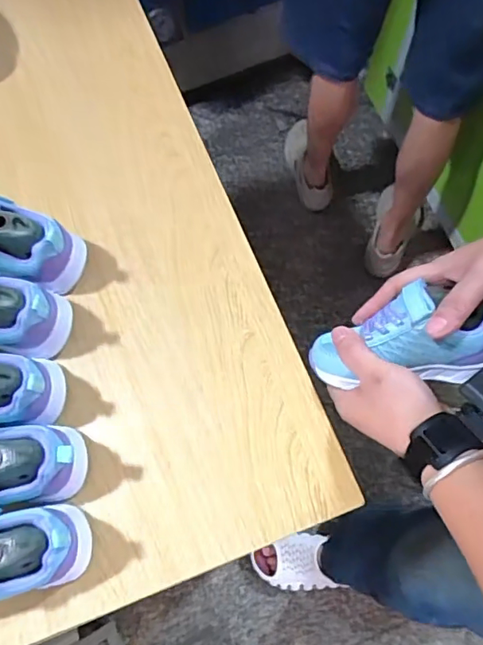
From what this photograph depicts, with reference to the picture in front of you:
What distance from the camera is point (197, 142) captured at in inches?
21.40

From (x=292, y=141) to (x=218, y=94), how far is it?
0.28 metres

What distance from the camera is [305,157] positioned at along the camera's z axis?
1389mm

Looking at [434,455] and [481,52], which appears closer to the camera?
[434,455]

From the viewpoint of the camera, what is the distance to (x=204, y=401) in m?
0.46

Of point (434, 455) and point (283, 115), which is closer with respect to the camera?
point (434, 455)

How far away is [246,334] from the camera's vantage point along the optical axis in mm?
478

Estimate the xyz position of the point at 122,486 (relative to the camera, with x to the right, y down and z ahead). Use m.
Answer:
(-0.100, 0.138, 0.426)

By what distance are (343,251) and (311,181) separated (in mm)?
192

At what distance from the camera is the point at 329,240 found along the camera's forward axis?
138.5cm

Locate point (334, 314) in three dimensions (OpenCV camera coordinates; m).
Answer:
(0.225, -0.016, 1.276)

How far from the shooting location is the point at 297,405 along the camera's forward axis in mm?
451

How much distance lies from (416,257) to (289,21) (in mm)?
687

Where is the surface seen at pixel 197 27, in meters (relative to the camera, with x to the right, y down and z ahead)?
(-0.099, -0.659, 1.267)

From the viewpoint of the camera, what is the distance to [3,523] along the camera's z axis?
36.8 cm

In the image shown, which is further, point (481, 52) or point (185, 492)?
point (481, 52)

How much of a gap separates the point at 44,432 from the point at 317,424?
221mm

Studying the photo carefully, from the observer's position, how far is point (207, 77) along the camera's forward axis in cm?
144.5

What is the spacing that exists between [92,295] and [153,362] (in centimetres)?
8.8

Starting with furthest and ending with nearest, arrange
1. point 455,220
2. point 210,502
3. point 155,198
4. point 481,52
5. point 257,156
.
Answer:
point 257,156, point 455,220, point 481,52, point 155,198, point 210,502

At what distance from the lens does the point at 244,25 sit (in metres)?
1.32

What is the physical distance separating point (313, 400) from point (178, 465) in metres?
0.13

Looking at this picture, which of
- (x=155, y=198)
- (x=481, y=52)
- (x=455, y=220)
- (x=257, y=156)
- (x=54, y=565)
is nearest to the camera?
(x=54, y=565)
